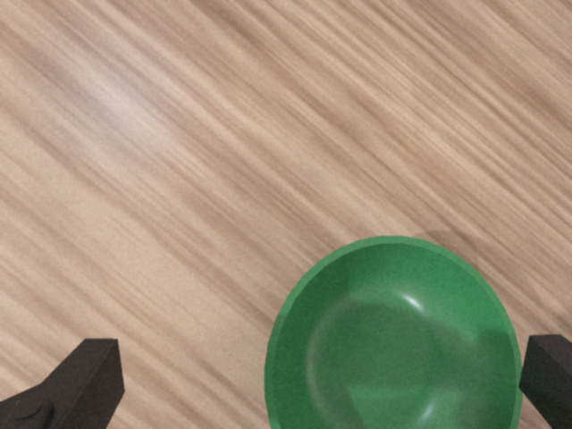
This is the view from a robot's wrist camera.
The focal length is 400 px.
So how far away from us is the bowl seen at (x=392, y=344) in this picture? Approximately 17.0 cm
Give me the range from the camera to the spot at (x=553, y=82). Approximately 21.6 cm
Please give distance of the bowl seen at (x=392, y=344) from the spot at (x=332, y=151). Approximately 8.9 cm
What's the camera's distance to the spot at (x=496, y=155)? Approximately 20.1 cm
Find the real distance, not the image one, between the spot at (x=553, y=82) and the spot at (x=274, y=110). Approximately 15.5 cm
